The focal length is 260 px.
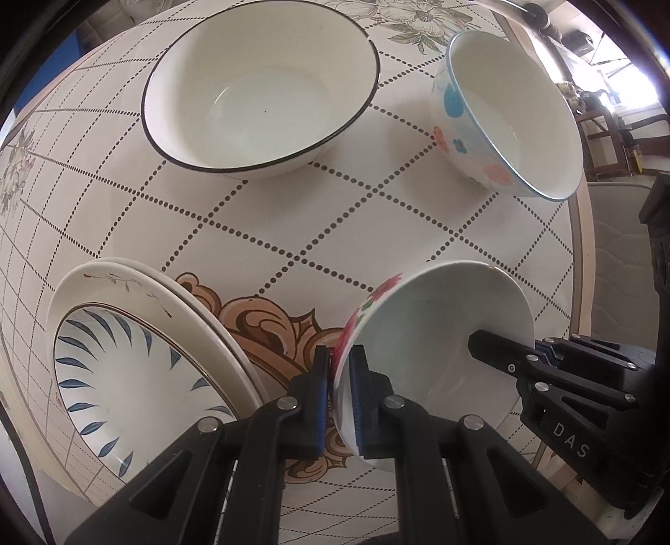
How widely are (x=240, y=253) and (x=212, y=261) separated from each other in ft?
0.07

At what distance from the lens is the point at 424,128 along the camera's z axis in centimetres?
16.1

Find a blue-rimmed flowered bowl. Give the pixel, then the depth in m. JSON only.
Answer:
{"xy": [511, 113], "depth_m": 0.164}

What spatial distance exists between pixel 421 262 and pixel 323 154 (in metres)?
0.10

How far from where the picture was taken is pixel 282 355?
17.4cm

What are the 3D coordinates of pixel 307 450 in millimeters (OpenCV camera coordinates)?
(-8, 48, 63)

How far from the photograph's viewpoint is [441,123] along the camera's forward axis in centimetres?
13.2

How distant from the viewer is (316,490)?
0.20 meters

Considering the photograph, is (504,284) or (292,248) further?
(292,248)

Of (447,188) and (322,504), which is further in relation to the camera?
(322,504)

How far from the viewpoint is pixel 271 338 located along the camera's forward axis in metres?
0.17

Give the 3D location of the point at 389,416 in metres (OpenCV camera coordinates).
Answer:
(0.016, 0.041, 0.071)

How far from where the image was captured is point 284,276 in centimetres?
16.7

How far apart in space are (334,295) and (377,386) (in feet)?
0.29

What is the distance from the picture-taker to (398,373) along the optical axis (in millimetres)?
156

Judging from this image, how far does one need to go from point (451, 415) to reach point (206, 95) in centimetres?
29.9

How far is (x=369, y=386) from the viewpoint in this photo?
0.286ft

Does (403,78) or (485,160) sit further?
(403,78)

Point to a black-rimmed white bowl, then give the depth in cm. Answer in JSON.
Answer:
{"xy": [260, 88], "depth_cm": 14.4}
